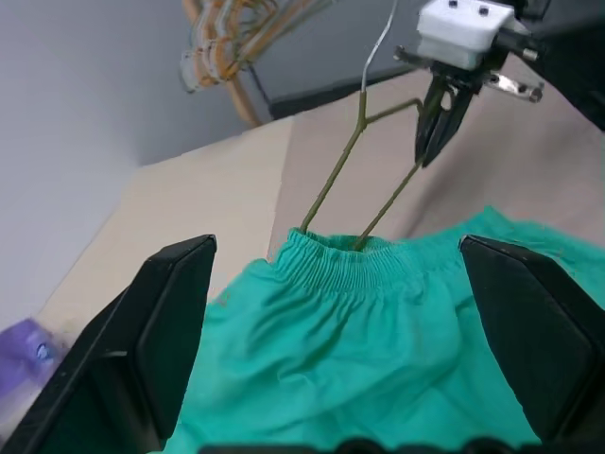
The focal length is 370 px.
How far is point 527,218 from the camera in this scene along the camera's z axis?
33.9 centimetres

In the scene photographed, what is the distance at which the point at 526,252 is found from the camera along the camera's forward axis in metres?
0.083

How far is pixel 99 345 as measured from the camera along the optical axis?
61 millimetres

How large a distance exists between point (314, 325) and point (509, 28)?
0.245m

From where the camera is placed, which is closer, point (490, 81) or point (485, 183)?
point (490, 81)

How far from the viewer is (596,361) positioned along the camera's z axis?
0.197 feet

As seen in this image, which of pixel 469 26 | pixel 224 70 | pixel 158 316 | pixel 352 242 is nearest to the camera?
pixel 158 316

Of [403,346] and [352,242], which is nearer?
[403,346]

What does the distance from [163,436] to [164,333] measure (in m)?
0.021

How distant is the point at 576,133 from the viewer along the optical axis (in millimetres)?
393

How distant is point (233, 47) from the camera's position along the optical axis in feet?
2.135

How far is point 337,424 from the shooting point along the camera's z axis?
253 millimetres

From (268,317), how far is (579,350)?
0.257m

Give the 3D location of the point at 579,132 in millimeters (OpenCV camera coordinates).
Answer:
(297, -101, 392)

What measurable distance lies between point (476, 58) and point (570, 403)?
239mm

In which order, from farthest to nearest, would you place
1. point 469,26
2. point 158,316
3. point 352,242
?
point 352,242 → point 469,26 → point 158,316

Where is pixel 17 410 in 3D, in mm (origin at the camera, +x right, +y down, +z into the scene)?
(-286, 184, 369)

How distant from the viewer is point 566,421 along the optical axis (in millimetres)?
66

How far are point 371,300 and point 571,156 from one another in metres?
0.261

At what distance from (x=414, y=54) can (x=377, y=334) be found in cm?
21.6

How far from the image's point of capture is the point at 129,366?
6.0 cm

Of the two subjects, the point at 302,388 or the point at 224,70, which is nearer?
the point at 302,388

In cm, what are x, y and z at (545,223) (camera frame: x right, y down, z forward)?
(21.7, -0.3, 32.8)
